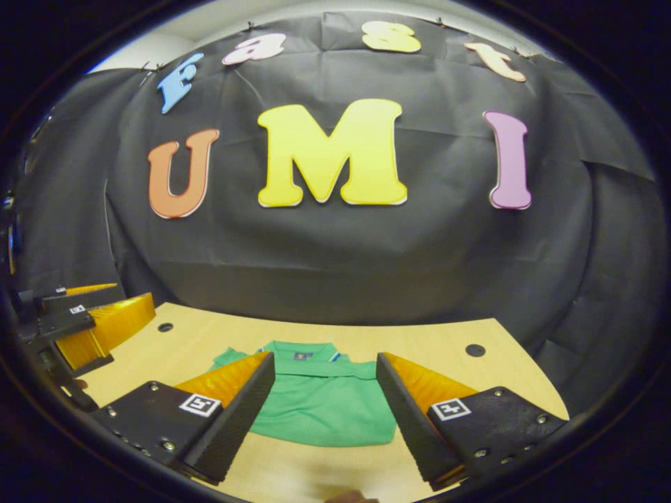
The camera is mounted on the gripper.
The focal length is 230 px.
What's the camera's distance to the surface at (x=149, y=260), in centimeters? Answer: 60.5 cm.
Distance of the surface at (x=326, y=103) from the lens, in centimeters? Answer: 45.3 cm.
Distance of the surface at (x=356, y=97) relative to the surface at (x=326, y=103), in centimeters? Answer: 7.8 cm.
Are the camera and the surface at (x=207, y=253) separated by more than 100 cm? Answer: No.
